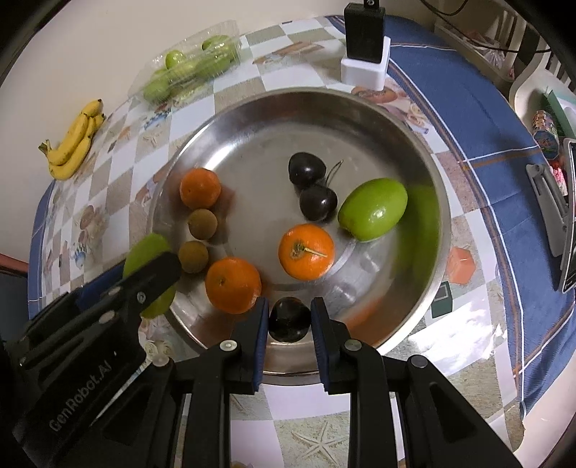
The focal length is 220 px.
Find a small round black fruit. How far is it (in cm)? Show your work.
Pixel: (288, 324)
Opposite edges: (285, 342), (294, 297)
Size in pixels = √((294 - 285)² + (342 - 297)²) = 46 px
True size ≈ 2.5 cm
Distance = focal length · true size / size in pixels = 220 · 2.5 / 46 = 12.0 cm
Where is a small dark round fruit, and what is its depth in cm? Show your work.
Pixel: (319, 200)
Opposite edges: (301, 211), (335, 193)
Size in pixels = √((335 - 301)² + (211 - 193)²) = 38 px
True size ≈ 2.8 cm
Distance = focal length · true size / size in pixels = 220 · 2.8 / 38 = 16.2 cm
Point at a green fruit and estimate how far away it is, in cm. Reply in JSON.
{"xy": [374, 205], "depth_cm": 12.9}
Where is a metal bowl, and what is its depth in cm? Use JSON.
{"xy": [381, 285], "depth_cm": 14.8}
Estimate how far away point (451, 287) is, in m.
0.134
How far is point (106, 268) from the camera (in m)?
0.214
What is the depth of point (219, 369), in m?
0.062
